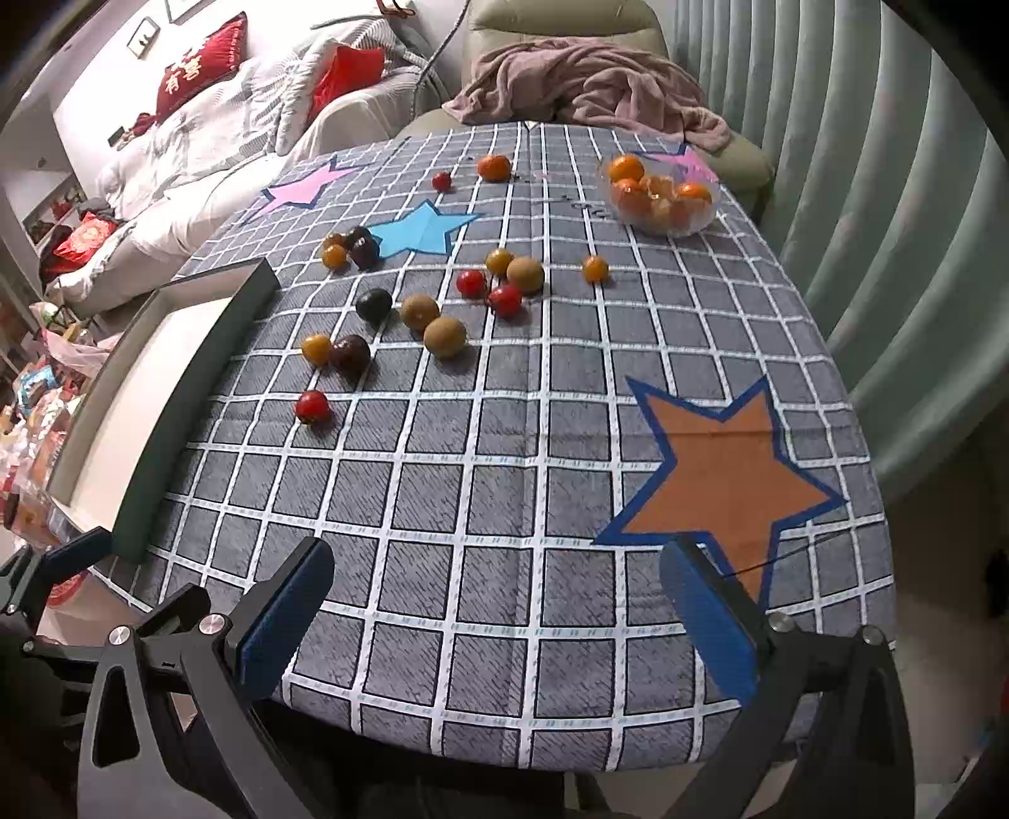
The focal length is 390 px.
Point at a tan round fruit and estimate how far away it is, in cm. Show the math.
Pixel: (446, 334)
Opposite edges: (423, 337), (466, 337)
Size in pixels = 466 − 423 = 43 px
Real size ≈ 2.6 cm
Depth = focal length × real size ÷ size in pixels = 390 × 2.6 ÷ 43 = 23.6 cm
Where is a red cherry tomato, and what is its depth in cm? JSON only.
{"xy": [506, 300], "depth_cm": 24.9}
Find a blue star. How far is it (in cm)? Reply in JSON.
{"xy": [422, 231], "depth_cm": 33.5}
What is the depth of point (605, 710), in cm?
13.1
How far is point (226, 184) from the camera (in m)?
0.918
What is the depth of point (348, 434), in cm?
22.0
